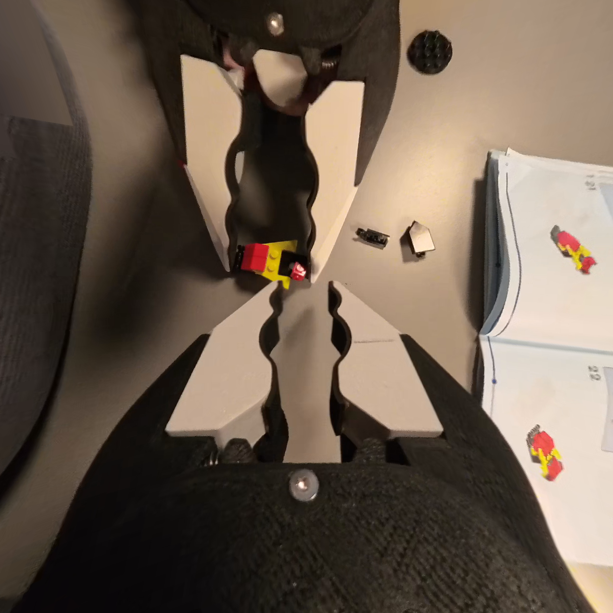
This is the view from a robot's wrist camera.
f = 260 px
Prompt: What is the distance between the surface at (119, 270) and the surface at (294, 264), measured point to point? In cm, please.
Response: 12

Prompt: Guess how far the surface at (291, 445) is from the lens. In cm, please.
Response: 16

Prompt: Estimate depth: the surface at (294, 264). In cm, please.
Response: 16

